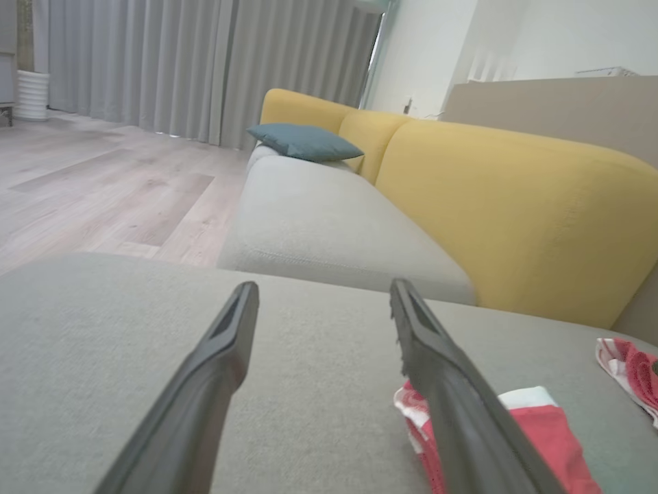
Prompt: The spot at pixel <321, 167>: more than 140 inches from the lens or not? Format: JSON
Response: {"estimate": false}

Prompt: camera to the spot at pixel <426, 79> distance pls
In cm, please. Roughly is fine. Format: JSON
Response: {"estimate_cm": 211}

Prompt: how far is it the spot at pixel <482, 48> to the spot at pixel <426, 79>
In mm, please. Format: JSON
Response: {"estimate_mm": 395}

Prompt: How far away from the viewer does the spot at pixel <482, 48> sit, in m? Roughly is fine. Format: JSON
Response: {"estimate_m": 1.77}

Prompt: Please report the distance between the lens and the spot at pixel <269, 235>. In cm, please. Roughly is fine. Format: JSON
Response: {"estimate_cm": 69}

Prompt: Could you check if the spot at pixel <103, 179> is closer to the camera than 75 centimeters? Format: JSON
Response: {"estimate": false}

